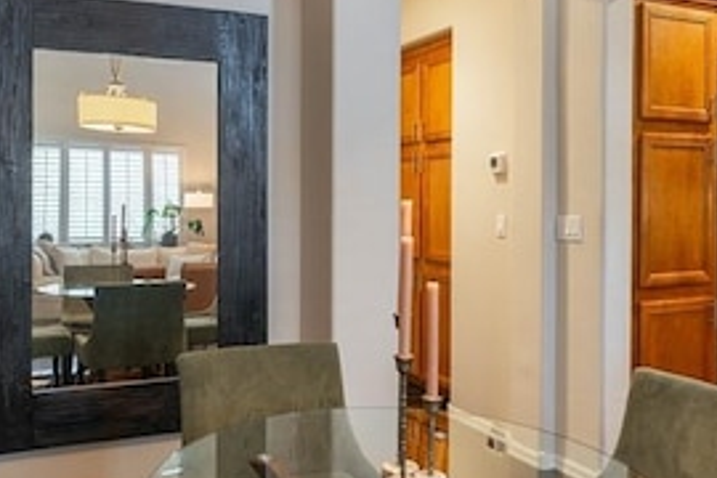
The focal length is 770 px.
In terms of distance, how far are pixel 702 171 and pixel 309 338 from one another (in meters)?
2.02

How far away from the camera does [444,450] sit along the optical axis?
2.22m

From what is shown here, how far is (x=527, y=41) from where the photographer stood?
3701mm

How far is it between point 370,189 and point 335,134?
279 mm

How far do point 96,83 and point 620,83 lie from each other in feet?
7.42

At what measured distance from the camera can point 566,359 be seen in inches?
144

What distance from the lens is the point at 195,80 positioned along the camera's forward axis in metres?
3.22

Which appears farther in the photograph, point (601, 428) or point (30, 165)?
point (601, 428)

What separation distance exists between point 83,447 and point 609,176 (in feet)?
8.34

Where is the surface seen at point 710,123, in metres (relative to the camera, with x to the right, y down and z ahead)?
(1.66, -0.56, 3.75)

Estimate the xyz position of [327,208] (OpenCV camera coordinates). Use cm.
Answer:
(-14, -13, 321)

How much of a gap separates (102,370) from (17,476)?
521mm

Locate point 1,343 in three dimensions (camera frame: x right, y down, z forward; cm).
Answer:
(-140, 41, 293)

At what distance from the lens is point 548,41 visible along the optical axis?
359cm

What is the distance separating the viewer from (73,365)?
3.10 metres

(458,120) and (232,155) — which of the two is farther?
(458,120)

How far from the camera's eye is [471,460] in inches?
84.7

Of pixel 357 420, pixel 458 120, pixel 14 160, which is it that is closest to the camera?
pixel 357 420

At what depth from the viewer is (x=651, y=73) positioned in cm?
357

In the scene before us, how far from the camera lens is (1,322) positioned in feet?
9.59

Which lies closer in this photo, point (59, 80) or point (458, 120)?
point (59, 80)

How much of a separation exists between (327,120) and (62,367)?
1.49 metres

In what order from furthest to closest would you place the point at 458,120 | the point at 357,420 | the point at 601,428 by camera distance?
the point at 458,120 > the point at 601,428 > the point at 357,420
